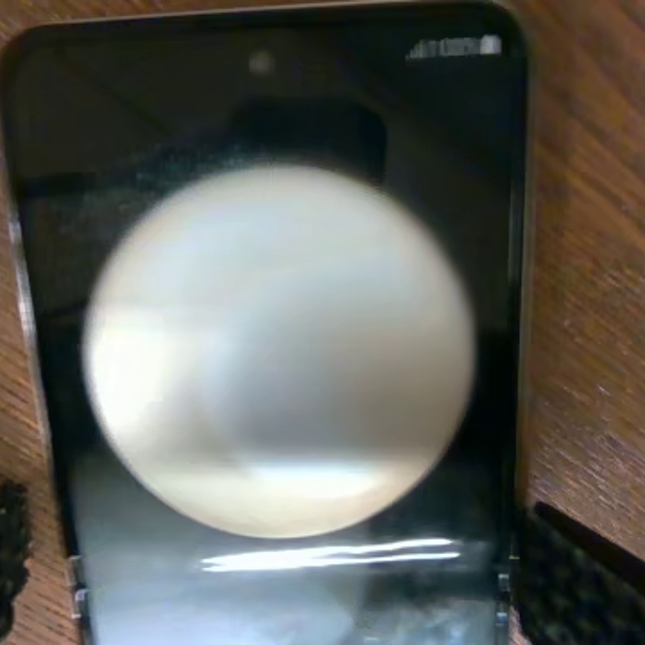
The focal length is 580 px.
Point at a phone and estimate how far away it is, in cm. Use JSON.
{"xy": [355, 99], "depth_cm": 8.1}
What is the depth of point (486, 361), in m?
0.089
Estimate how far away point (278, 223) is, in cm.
8.3
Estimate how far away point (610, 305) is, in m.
0.096
